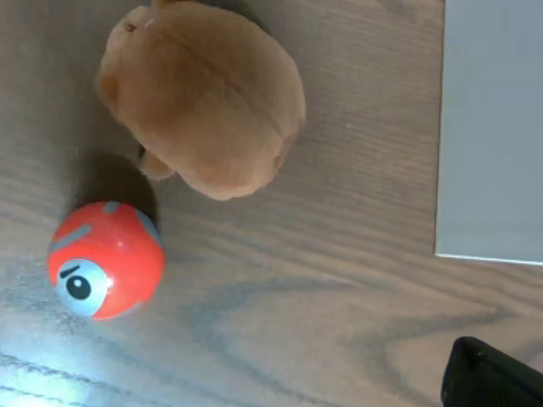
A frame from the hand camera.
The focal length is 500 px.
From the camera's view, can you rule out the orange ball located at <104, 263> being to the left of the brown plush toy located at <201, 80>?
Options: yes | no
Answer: no
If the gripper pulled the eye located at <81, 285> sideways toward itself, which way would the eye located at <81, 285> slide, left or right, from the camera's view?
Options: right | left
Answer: right
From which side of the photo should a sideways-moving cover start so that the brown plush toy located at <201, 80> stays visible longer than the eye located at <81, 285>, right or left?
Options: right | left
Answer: left
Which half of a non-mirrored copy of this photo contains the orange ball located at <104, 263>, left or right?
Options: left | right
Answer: left
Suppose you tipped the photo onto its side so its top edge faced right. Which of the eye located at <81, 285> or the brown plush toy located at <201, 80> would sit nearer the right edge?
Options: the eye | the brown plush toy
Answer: the brown plush toy
